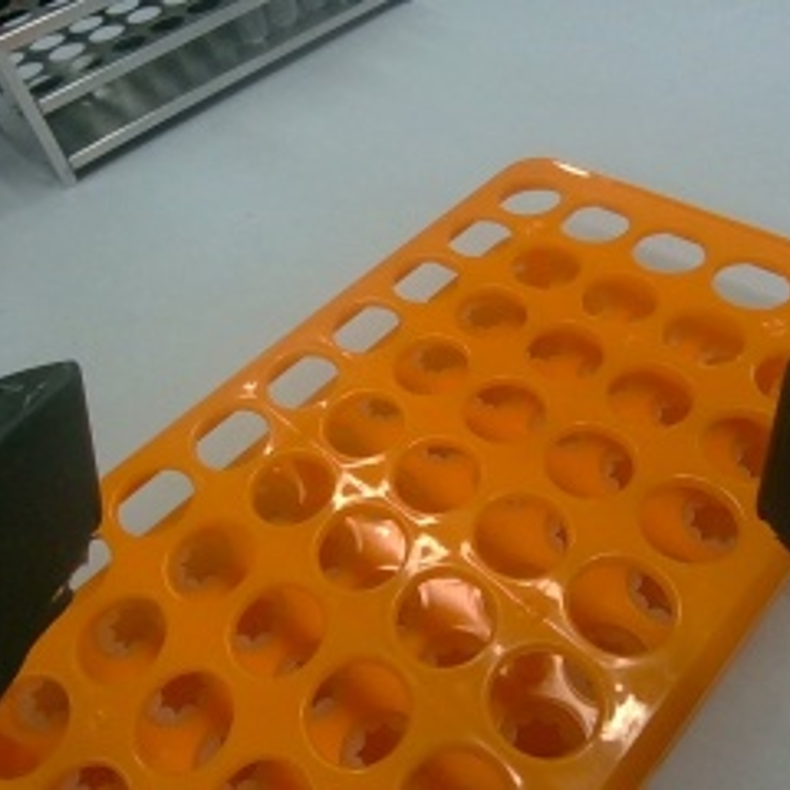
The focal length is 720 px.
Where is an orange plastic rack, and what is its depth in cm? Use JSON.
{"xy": [432, 584], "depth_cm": 13.9}
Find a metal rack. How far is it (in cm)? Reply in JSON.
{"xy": [83, 70], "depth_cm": 33.9}
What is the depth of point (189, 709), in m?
0.135
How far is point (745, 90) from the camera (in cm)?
31.5
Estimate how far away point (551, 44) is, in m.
0.372
